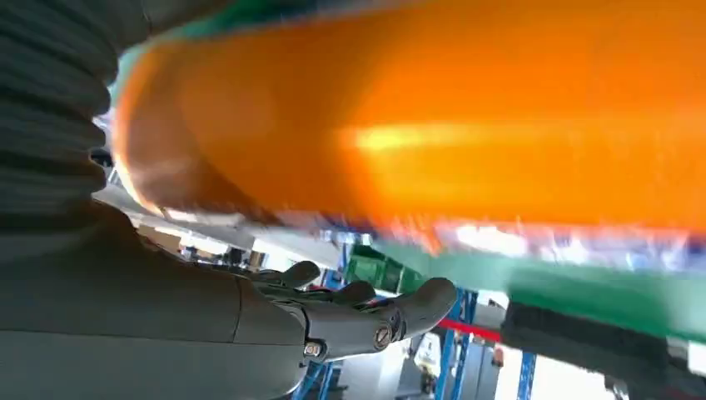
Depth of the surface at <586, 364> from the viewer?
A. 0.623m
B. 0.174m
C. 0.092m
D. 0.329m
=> A
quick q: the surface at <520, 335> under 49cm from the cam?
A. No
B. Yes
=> A
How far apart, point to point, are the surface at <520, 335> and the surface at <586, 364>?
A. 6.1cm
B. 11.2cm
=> B
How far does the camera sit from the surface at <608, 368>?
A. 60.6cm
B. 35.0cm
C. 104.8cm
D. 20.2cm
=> A
